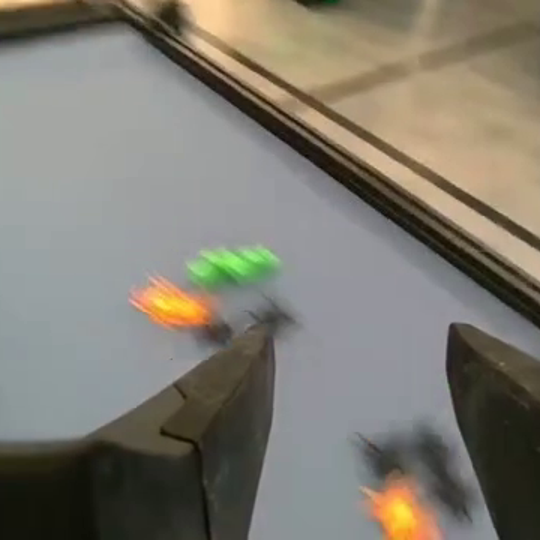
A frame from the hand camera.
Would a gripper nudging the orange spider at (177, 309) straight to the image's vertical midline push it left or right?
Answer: right
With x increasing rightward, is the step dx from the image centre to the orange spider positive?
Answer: no
